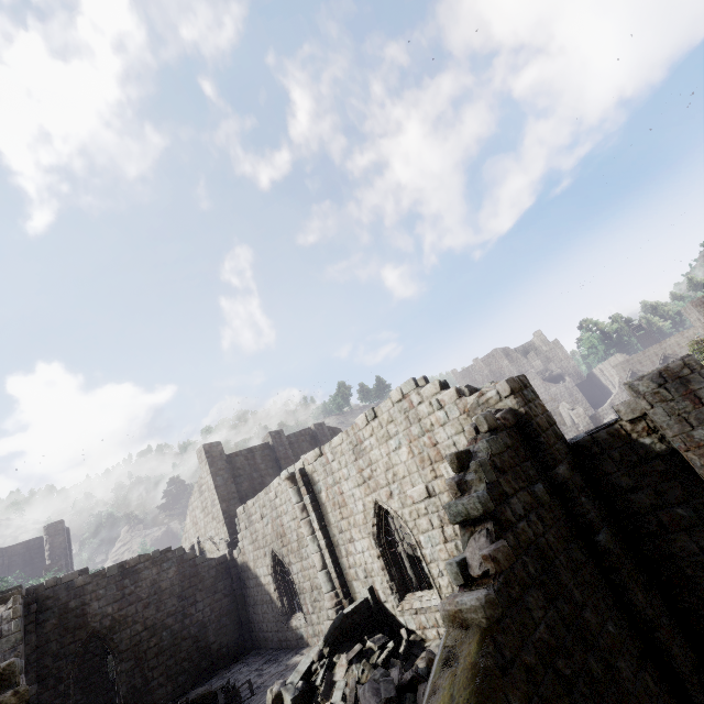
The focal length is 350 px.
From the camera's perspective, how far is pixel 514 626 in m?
5.14

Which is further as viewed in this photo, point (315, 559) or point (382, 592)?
point (315, 559)

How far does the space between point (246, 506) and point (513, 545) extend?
1632 centimetres

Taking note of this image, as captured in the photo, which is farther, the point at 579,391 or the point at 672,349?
the point at 579,391

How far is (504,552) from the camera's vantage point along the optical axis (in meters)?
5.82

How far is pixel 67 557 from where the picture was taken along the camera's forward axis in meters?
34.8

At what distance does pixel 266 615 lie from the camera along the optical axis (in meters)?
17.9

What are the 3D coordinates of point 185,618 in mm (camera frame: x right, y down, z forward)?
(-8625, 13806, 18219)

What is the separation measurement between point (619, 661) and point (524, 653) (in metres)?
2.65

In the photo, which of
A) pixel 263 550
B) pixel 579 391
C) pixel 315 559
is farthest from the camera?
pixel 579 391

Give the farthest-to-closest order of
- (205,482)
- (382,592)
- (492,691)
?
1. (205,482)
2. (382,592)
3. (492,691)

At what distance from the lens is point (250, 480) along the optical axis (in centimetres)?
2433

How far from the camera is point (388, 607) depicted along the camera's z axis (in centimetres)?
1192

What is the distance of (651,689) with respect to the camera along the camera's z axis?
6.11m

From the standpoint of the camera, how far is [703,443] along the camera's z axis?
7.12 meters

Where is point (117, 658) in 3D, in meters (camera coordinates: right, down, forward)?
(-10.78, 14.06, 16.16)

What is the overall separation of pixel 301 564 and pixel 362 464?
262 inches

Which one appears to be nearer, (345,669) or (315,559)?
(345,669)

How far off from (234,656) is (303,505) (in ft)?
36.9

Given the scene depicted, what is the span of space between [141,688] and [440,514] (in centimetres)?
1713

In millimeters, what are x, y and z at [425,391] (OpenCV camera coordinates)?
(2211, 1180, 10641)

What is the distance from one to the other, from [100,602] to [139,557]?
2.22 metres

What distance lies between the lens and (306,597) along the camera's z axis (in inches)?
608
